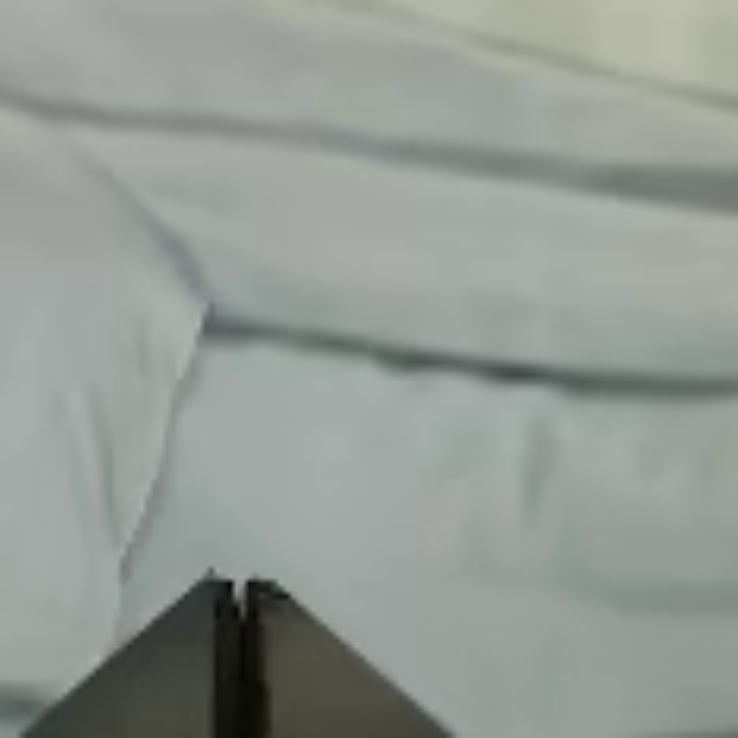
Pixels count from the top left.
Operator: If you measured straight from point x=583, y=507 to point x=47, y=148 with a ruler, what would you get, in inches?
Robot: It comes to 6 inches.
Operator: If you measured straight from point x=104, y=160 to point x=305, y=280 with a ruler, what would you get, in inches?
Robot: It comes to 2 inches.
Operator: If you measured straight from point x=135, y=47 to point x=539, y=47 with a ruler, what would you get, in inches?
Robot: It comes to 5 inches.
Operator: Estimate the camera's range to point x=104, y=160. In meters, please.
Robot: About 0.33 meters.
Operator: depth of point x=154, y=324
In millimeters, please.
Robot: 326 millimeters, roughly.
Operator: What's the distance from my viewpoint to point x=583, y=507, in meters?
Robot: It's 0.39 meters away.
